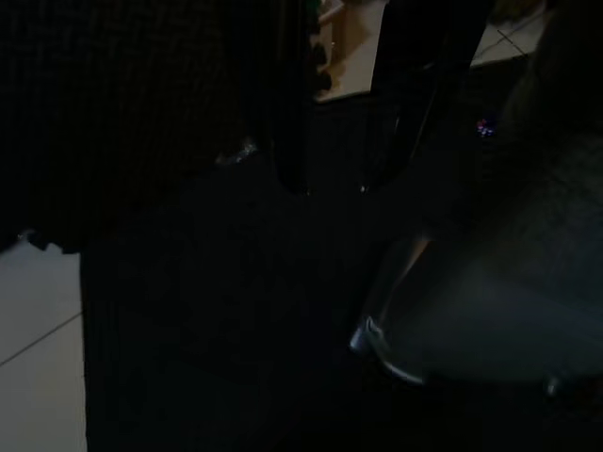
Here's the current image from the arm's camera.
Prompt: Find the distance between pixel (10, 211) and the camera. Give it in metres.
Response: about 0.524 m

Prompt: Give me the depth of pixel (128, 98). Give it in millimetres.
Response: about 504 mm

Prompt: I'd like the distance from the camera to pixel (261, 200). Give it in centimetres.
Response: about 60.4 cm

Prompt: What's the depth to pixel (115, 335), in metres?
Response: about 0.562 m

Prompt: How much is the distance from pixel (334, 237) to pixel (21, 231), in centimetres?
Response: about 47.1 cm

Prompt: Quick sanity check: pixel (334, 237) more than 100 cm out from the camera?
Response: no

